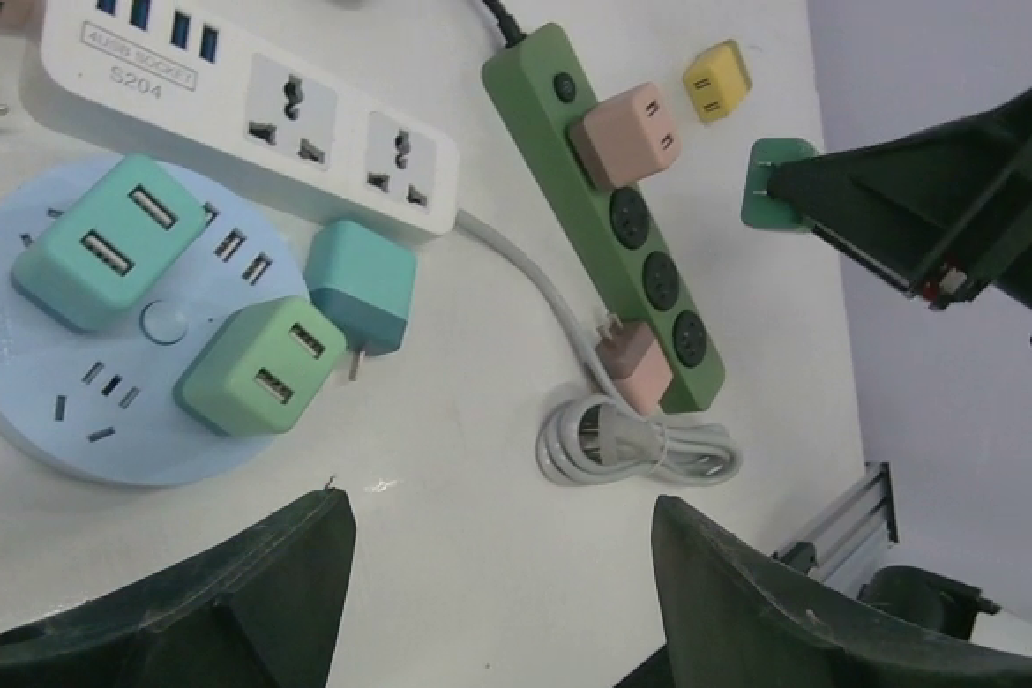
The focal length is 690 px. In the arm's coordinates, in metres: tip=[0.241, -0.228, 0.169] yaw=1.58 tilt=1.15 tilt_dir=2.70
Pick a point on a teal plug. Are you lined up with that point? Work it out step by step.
Teal plug: pixel (112, 246)
Spot straight below the gripper: (220, 488)
Gap right in the picture: about -0.057 m
Gap up in the picture: about 0.064 m
Picture right, in the arm's axes = (cos(yaw), sin(yaw)) = (cos(1.58), sin(1.58)) = (-0.009, 1.000)
Picture up, in the arm's axes = (-sin(yaw), cos(yaw)) = (-1.000, -0.009)
Move = gap right * picture right + gap up * picture up = -0.057 * (-0.009, 1.000) + 0.064 * (-1.000, -0.009) = (-0.063, -0.058) m
Goal = tip + move = (0.241, -0.228) + (-0.063, -0.058) = (0.178, -0.286) m
Length of the move = sqrt((-0.063)^2 + (-0.058)^2) = 0.086 m
Lined up (within 0.02 m)? 0.086 >= 0.02, so no
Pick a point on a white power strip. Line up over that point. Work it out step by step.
White power strip: pixel (150, 76)
Spot straight below the gripper: (220, 488)
Gap right in the picture: about -0.040 m
Gap up in the picture: about 0.134 m
Picture right, in the arm's axes = (cos(yaw), sin(yaw)) = (cos(1.58), sin(1.58)) = (-0.009, 1.000)
Picture up, in the arm's axes = (-sin(yaw), cos(yaw)) = (-1.000, -0.009)
Move = gap right * picture right + gap up * picture up = -0.040 * (-0.009, 1.000) + 0.134 * (-1.000, -0.009) = (-0.134, -0.041) m
Goal = tip + move = (0.241, -0.228) + (-0.134, -0.041) = (0.107, -0.269) m
Length of the move = sqrt((-0.134)^2 + (-0.041)^2) = 0.140 m
Lined up already (within 0.02 m)? 0.140 >= 0.02, so no
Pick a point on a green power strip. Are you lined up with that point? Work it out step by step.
Green power strip: pixel (538, 87)
Spot straight below the gripper: (220, 488)
Gap right in the picture: about 0.140 m
Gap up in the picture: about 0.206 m
Picture right, in the arm's axes = (cos(yaw), sin(yaw)) = (cos(1.58), sin(1.58)) = (-0.009, 1.000)
Picture up, in the arm's axes = (-sin(yaw), cos(yaw)) = (-1.000, -0.009)
Move = gap right * picture right + gap up * picture up = 0.140 * (-0.009, 1.000) + 0.206 * (-1.000, -0.009) = (-0.207, 0.138) m
Goal = tip + move = (0.241, -0.228) + (-0.207, 0.138) = (0.034, -0.090) m
Length of the move = sqrt((-0.207)^2 + 0.138^2) = 0.249 m
Lined up (within 0.02 m)? 0.249 >= 0.02, so no
